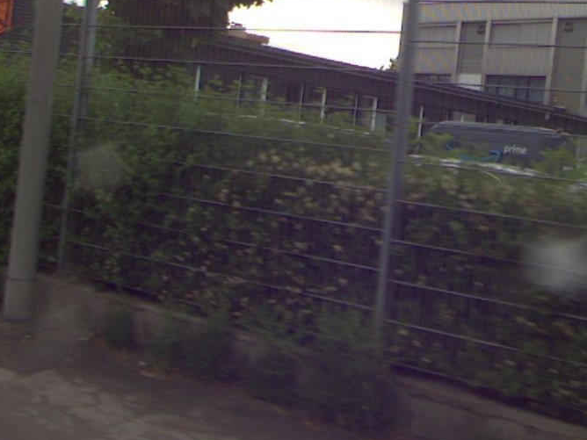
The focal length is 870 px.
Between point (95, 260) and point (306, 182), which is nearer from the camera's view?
point (306, 182)

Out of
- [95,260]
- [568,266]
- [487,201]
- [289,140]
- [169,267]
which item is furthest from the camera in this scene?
[95,260]

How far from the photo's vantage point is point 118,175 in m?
5.55

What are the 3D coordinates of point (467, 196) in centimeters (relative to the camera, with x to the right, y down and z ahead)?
(88, -12, 433)

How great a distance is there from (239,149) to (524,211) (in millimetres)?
1884

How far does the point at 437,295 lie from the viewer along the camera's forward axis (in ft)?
14.6

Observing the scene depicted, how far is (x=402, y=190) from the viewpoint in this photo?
4.48 m

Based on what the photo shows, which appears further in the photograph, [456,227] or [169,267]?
[169,267]

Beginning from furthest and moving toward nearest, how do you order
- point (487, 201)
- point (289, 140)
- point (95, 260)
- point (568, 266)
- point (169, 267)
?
point (95, 260) → point (169, 267) → point (289, 140) → point (487, 201) → point (568, 266)

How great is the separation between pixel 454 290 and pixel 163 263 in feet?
6.45

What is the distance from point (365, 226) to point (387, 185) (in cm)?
30

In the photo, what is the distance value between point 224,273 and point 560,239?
2.04 metres

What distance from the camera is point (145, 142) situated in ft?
18.3

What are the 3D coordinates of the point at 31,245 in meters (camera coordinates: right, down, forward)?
(-1.68, 0.15, 5.77)

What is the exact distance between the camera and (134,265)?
566cm

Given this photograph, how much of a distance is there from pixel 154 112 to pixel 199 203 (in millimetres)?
740

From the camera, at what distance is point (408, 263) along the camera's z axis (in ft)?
14.7

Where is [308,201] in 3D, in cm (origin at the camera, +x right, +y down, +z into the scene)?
(9, -10, 489)

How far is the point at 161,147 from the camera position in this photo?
545 cm

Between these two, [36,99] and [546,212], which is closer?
[546,212]

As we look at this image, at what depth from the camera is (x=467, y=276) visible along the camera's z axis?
14.1 ft

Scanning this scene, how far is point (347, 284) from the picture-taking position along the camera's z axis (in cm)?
472

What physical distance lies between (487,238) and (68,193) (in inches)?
121
